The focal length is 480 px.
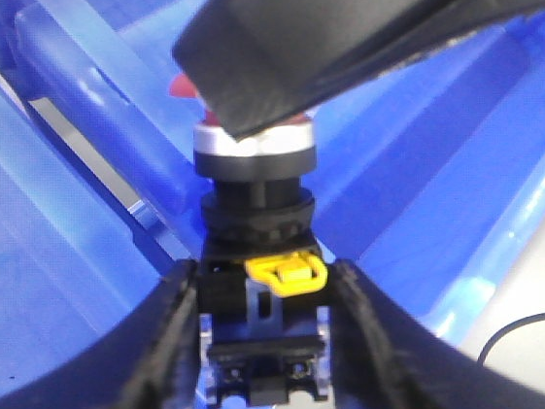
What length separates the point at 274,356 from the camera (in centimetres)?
12.1

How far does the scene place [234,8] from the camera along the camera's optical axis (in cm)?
10.7

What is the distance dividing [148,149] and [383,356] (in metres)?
0.15

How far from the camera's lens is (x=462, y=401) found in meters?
0.06

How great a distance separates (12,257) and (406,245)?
10.25 inches

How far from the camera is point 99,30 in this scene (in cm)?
21.2

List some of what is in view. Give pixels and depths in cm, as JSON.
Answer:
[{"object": "red button", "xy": [255, 216], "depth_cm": 11.6}]

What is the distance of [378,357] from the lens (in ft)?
0.28

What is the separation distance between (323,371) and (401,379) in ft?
0.16

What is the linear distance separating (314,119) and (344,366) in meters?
0.36

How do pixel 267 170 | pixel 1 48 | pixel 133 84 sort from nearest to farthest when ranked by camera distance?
pixel 267 170 < pixel 133 84 < pixel 1 48

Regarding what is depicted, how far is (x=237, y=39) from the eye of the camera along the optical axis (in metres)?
0.11

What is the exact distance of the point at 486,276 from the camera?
0.21 meters

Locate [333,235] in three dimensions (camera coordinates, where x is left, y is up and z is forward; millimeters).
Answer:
(-50, -26, 398)

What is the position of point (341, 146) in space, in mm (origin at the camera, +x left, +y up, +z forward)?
(-63, 53, 438)

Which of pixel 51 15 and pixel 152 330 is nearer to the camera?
pixel 152 330

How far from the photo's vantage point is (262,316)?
121mm

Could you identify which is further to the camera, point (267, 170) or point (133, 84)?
point (133, 84)
